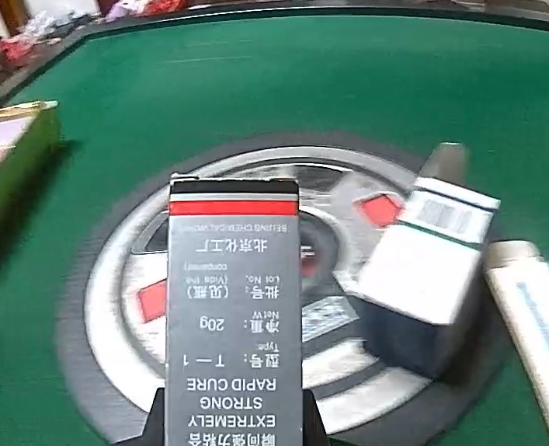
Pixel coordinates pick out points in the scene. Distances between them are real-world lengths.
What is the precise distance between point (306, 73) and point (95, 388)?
0.31 m

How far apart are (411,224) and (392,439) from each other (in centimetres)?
8.4

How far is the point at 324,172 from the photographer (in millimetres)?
282

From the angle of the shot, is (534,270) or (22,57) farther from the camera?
(22,57)

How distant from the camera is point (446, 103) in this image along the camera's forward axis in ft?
1.10

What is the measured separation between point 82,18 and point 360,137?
2604mm

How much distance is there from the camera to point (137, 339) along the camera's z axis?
0.21 metres

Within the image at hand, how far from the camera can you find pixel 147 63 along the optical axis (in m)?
0.49

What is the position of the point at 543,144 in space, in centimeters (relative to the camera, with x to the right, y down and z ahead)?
(18.1, -5.7, 28.5)

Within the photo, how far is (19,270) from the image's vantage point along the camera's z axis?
25.9 centimetres

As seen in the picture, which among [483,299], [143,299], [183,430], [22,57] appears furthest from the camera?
[22,57]

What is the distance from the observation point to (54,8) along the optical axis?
7.962ft

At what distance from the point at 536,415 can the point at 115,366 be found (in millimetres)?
179

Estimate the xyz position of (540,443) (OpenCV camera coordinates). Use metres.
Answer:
(0.101, 0.077, 0.144)

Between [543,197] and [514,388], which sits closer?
[514,388]

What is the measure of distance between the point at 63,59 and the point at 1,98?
0.12 metres

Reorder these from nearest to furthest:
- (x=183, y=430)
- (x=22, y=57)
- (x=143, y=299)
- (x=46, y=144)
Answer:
(x=183, y=430)
(x=143, y=299)
(x=46, y=144)
(x=22, y=57)

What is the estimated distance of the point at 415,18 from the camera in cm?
49.9

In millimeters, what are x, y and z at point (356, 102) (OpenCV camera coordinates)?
(62, -91, 350)

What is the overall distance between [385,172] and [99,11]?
8.600 feet

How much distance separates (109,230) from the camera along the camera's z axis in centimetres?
27.2

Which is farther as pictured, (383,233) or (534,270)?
(383,233)

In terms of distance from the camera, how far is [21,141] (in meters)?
0.30
